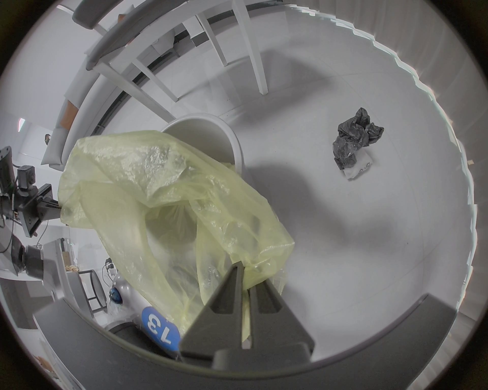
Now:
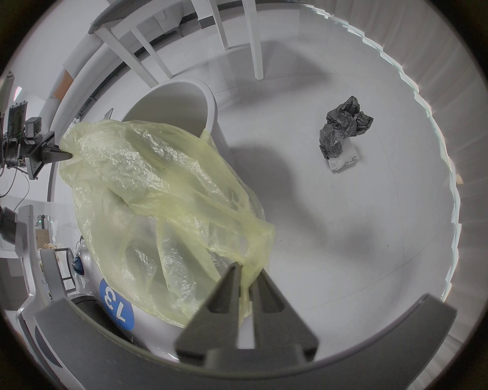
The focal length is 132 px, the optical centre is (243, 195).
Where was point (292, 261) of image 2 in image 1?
[317, 269]
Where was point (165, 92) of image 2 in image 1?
[182, 129]
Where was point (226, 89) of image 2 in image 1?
[234, 108]
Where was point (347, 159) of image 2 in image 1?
[361, 166]
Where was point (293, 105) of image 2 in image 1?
[301, 116]
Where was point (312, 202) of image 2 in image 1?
[332, 212]
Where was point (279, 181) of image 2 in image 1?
[299, 196]
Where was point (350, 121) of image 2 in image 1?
[362, 133]
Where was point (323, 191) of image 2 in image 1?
[341, 199]
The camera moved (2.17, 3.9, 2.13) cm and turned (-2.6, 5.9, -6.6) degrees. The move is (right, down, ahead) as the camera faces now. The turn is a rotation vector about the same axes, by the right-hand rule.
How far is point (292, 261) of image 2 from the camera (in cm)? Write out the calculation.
Same point in image 1: (317, 269)
Lens distortion: too large to triangulate
Estimated depth ~ 32.2 cm
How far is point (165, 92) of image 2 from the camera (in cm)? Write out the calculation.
Same point in image 1: (182, 129)
Lens distortion: too large to triangulate
Estimated depth ~ 18.0 cm
